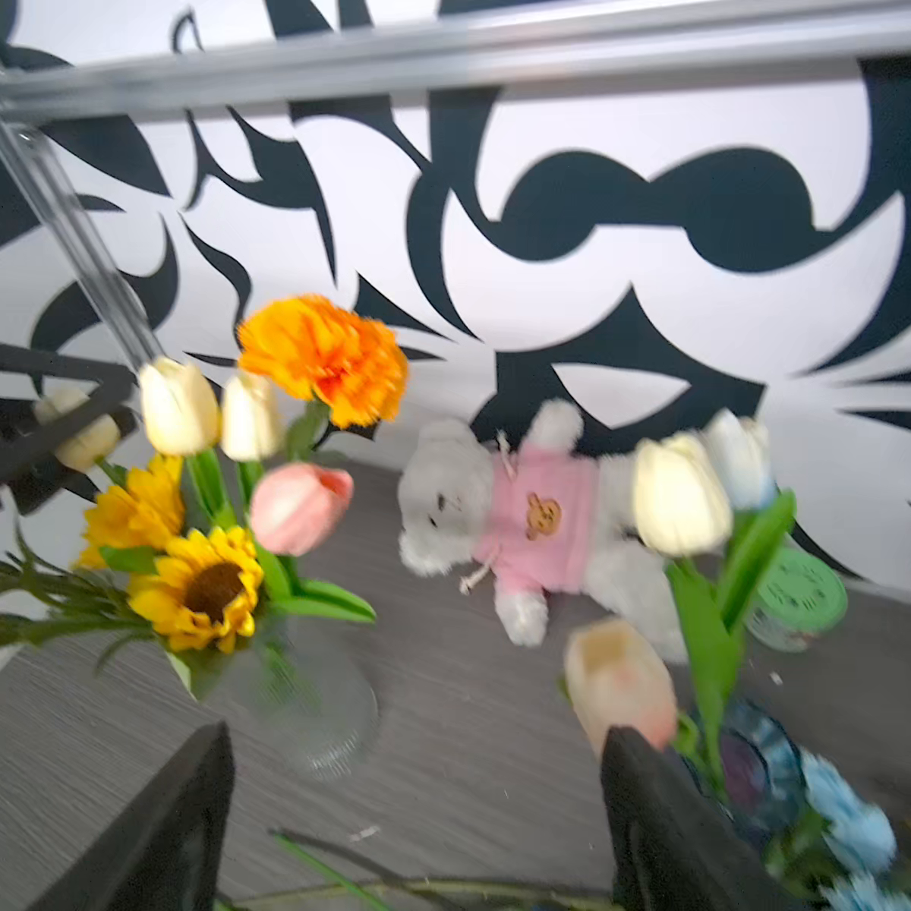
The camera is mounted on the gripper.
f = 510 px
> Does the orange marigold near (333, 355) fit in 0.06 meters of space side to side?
yes
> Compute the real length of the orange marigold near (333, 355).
0.072 meters
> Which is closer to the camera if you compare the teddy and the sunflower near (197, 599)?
the sunflower
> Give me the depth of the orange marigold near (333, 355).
0.223 meters
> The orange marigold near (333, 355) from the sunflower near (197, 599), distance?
0.142 meters
